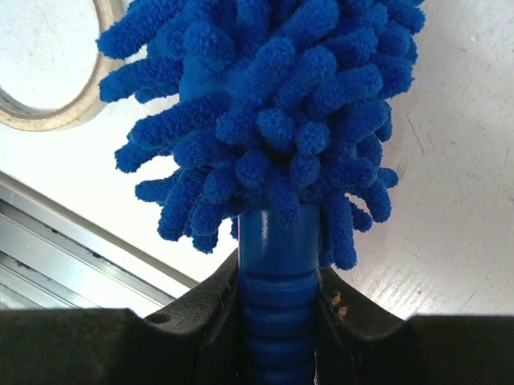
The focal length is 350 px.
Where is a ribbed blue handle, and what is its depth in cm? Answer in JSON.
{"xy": [279, 278], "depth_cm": 9.5}
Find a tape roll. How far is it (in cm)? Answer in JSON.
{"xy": [16, 115], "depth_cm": 17.9}
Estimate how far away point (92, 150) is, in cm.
18.5
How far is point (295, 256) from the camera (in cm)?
9.6
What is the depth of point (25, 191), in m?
0.195
